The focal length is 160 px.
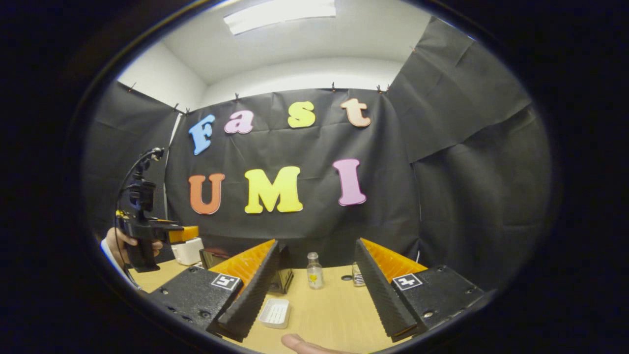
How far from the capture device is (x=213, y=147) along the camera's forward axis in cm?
98.6

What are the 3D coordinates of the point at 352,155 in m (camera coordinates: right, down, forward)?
(0.228, -0.168, 0.946)

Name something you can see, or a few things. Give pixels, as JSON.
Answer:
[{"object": "small white tray", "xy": [275, 313]}]

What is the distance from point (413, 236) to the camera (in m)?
0.755

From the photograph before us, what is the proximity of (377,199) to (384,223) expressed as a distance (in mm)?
171

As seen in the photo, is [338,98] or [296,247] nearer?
[296,247]

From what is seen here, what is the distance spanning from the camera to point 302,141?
0.997m

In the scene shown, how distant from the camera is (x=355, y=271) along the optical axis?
1.697 ft

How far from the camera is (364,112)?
1033mm

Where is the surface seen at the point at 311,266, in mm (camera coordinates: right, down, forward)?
(-14, 369, 512)

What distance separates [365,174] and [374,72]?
73.91 inches

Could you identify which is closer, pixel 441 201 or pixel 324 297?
pixel 324 297

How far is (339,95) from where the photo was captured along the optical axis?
109.4 cm

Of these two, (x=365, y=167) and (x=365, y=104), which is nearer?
(x=365, y=167)

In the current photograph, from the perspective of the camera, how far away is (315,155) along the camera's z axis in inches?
38.36

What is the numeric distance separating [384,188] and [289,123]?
0.793 meters

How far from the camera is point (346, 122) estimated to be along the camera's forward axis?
3.340ft

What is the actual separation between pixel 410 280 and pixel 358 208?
33.35 inches
